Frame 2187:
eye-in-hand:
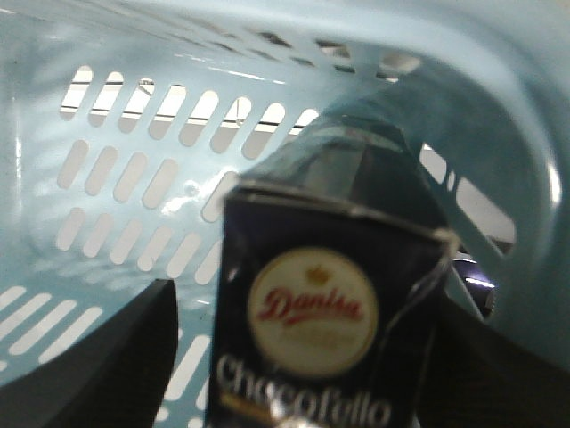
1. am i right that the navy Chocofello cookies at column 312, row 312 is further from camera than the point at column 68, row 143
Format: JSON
{"value": false}
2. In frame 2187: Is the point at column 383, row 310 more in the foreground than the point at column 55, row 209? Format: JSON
{"value": true}
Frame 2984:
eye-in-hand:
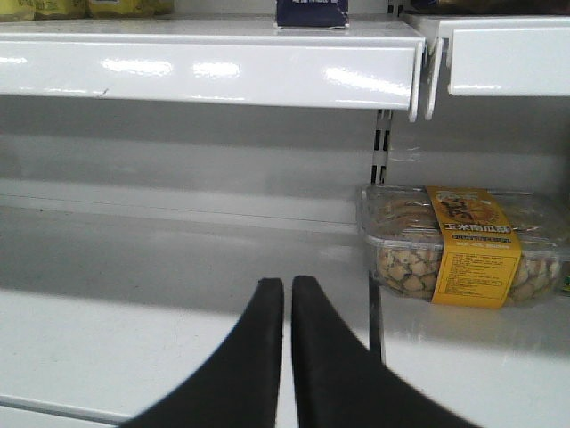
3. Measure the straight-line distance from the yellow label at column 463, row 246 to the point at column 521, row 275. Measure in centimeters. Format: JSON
{"value_cm": 7.0}
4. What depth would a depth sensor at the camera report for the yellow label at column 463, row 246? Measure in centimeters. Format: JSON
{"value_cm": 43.8}
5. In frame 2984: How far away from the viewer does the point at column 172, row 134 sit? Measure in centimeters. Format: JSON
{"value_cm": 63.3}
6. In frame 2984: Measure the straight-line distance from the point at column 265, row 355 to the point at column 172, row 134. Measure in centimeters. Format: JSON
{"value_cm": 58.9}
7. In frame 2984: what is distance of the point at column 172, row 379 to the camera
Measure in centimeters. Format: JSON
{"value_cm": 40.9}
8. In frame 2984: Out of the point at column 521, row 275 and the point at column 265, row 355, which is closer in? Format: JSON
{"value": "point at column 265, row 355"}
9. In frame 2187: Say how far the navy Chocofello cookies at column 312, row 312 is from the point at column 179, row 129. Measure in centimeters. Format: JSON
{"value_cm": 18.5}
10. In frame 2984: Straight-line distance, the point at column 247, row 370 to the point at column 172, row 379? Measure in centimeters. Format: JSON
{"value_cm": 37.5}
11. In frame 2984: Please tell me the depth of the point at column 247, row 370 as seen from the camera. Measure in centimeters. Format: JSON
{"value_cm": 7.4}
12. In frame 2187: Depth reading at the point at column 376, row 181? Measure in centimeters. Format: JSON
{"value_cm": 9.0}
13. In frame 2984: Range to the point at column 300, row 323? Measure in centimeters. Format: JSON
{"value_cm": 9.2}
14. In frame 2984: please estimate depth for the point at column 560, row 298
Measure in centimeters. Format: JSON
{"value_cm": 50.0}
